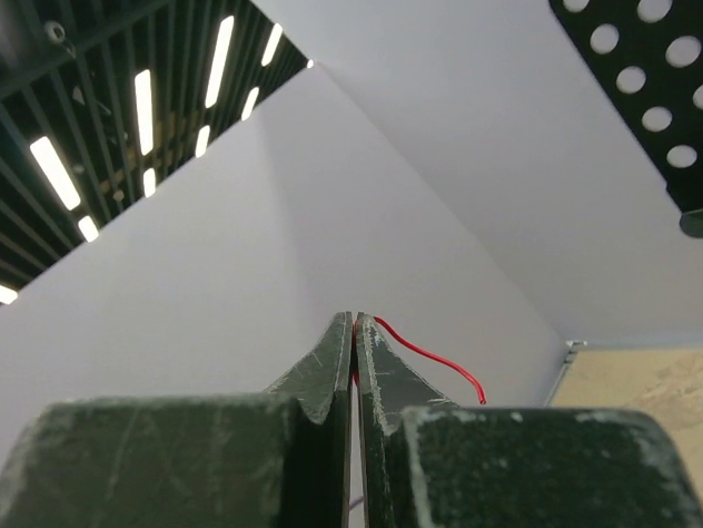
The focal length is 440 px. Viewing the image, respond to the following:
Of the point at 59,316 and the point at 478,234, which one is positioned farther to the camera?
the point at 478,234

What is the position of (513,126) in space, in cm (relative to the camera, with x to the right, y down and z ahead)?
(29.1, -24.6, 78.0)

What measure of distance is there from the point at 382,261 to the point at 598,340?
1.844 ft

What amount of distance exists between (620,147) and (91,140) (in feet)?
11.471

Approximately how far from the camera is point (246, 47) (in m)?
3.842

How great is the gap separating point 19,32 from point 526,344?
313.9 centimetres

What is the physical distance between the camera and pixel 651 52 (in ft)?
1.158

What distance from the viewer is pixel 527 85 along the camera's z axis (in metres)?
0.708

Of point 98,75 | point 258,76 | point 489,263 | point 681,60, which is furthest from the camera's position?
point 258,76

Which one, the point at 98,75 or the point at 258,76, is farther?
the point at 258,76

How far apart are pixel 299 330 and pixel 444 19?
0.599m

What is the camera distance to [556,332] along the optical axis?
1108mm

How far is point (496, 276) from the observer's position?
1066 mm

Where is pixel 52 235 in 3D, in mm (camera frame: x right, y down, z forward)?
(-2235, -211, 3282)

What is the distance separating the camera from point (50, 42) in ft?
8.850

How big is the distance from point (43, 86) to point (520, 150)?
10.176ft

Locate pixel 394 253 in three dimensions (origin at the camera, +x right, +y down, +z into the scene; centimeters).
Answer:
(9.4, -2.3, 96.0)

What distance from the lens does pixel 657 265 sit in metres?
0.783

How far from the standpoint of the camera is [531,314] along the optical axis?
108.8 cm

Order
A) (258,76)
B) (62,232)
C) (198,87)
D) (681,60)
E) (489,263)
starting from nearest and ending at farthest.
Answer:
(681,60) < (489,263) < (62,232) < (198,87) < (258,76)

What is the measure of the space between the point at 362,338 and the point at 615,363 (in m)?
1.012

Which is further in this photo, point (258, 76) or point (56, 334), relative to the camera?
point (258, 76)

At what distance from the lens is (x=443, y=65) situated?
78.1 cm
